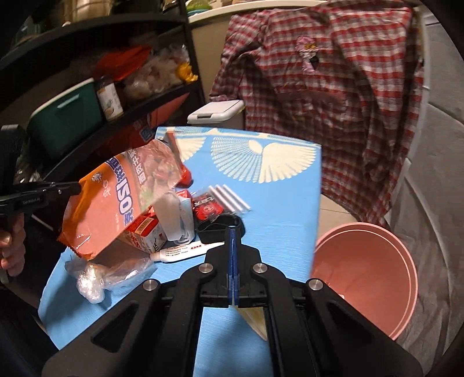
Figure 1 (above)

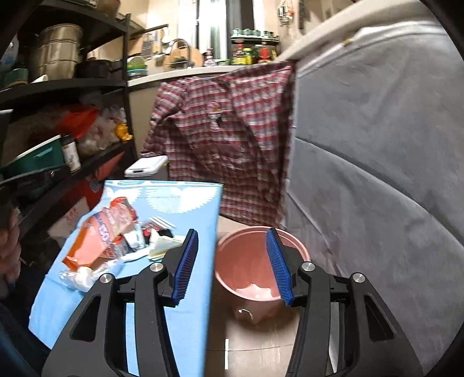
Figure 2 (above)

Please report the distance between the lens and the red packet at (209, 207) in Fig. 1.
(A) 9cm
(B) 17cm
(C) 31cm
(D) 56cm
C
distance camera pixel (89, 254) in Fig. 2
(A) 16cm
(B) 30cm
B
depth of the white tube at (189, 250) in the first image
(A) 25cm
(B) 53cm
A
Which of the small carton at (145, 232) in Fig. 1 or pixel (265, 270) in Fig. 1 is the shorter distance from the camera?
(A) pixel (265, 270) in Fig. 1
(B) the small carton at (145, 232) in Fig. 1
A
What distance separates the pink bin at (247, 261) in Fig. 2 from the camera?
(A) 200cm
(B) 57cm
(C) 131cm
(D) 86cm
B
